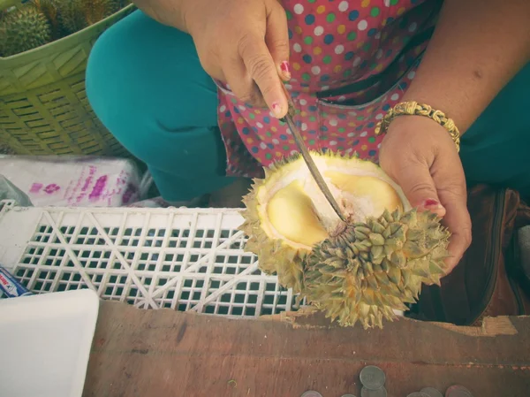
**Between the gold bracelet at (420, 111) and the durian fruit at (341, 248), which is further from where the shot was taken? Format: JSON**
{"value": "gold bracelet"}

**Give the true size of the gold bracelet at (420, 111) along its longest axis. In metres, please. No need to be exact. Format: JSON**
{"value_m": 0.07}

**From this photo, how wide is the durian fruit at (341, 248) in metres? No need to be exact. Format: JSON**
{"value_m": 0.19}

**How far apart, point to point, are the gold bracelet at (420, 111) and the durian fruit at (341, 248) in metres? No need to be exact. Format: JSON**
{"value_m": 0.18}

